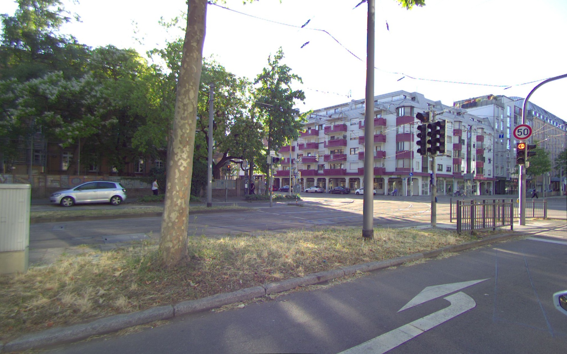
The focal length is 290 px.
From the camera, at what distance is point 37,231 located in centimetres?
832

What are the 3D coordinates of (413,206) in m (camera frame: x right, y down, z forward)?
(8.95, 1.83, 20.33)

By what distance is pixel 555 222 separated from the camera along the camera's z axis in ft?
37.3

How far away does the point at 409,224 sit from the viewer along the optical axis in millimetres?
9917

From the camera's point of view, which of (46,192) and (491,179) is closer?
(46,192)

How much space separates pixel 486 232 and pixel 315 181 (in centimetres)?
5498

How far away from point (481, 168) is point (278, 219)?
235 ft

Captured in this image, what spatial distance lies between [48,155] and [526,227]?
45.9 metres

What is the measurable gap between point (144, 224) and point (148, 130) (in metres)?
12.5

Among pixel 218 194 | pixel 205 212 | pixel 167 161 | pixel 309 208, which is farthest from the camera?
pixel 218 194

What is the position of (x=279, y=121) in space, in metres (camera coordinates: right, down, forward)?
(-0.59, -5.20, 27.44)

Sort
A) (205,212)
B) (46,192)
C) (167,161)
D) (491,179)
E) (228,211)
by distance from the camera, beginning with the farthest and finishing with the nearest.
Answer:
1. (491,179)
2. (46,192)
3. (228,211)
4. (205,212)
5. (167,161)

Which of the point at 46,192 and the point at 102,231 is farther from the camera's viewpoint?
the point at 46,192

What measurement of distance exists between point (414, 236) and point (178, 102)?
6.00 meters

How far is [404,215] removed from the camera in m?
14.5

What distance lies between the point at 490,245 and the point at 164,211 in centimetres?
732

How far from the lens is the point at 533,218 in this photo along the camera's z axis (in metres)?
13.0

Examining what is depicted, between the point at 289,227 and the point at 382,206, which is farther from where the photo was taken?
the point at 382,206

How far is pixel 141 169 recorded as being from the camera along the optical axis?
4210 cm

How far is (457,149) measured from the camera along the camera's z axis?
58.5 metres

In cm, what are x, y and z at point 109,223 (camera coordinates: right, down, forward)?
(-618, 150, 1019)

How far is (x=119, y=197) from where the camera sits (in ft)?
63.8

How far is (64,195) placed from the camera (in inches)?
698
